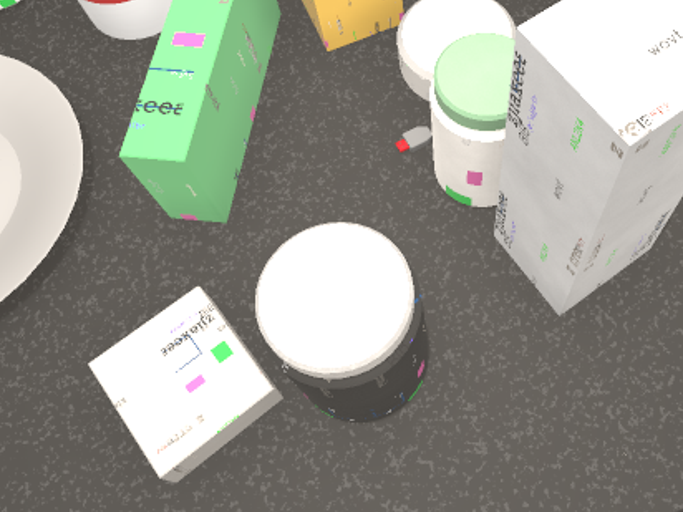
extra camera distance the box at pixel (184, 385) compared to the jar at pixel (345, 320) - 10.0 cm
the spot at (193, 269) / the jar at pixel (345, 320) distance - 18.5 cm
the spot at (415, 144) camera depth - 50.8 cm
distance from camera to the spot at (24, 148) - 55.1 cm
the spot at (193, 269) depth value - 50.6 cm
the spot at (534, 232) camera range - 40.8 cm
